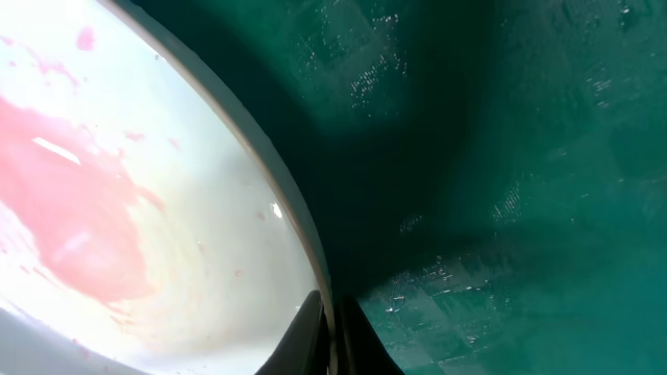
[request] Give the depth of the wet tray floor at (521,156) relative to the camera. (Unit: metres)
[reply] It's roughly 0.071 m from the lens.
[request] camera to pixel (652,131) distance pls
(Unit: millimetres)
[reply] 63 mm.
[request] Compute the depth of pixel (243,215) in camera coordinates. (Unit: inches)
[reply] That's 3.6 in.
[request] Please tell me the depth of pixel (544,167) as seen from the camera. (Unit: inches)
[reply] Looks like 2.8 in.
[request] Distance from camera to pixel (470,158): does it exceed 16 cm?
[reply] nope
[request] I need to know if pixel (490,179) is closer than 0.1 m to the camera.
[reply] yep
